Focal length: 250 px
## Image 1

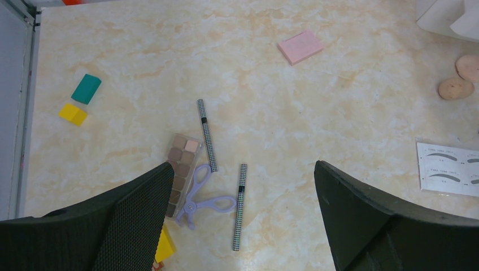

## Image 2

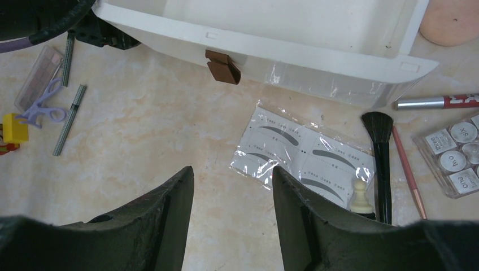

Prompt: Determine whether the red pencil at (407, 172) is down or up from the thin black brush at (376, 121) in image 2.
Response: down

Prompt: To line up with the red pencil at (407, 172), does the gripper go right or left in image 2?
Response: right

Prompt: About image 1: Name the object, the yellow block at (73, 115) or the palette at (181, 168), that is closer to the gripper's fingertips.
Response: the palette

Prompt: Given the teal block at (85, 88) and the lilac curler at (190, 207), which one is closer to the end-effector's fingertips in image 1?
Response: the lilac curler

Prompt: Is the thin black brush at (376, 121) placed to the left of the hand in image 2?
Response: no

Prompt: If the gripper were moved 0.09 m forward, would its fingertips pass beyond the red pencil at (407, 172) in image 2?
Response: yes

